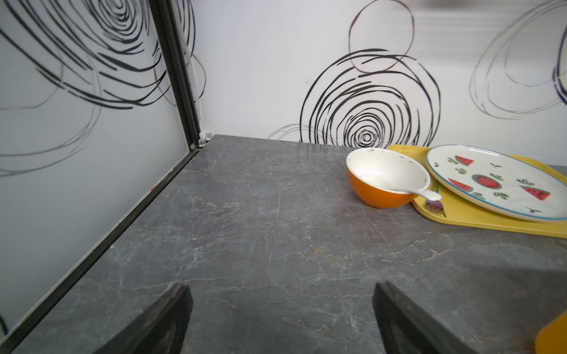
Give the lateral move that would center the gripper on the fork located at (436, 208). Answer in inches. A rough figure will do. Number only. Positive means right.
+9
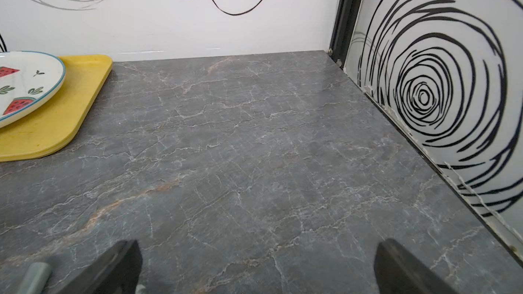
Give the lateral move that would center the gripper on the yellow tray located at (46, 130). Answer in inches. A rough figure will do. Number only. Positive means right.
-10
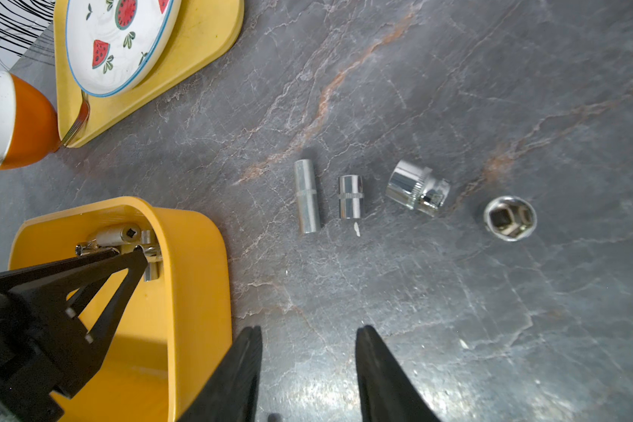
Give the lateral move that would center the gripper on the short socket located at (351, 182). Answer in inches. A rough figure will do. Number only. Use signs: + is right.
+1
